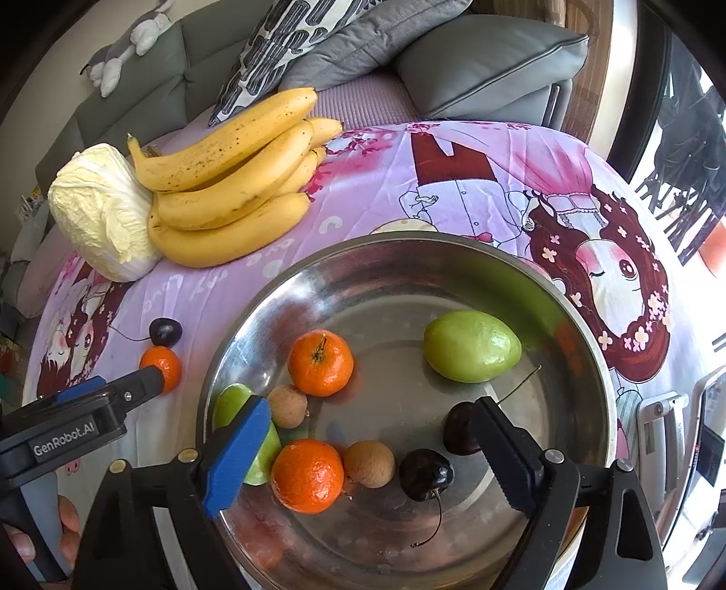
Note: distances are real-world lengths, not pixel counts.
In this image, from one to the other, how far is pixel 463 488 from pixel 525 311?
0.111 meters

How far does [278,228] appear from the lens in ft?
0.743

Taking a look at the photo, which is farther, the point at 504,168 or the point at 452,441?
the point at 504,168

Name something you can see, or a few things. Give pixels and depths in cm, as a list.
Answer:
- steel bowl [386, 291]: 18.3 cm

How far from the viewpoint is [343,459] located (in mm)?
132

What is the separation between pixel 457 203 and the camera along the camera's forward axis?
8.59 inches

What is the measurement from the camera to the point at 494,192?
0.219 metres

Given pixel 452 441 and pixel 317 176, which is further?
pixel 317 176

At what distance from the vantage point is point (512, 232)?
0.634 feet

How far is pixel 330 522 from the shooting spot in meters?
0.130

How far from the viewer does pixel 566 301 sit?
13.3 cm

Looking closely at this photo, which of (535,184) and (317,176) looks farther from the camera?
(317,176)

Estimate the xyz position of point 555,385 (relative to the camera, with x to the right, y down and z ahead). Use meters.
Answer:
(0.113, 0.040, 0.138)

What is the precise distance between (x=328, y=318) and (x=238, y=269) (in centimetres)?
10.5

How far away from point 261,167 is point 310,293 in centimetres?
12.1

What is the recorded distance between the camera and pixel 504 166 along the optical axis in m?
0.236

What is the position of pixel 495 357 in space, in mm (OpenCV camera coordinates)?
(64, 19, 129)

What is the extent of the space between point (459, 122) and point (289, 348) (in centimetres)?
35.4
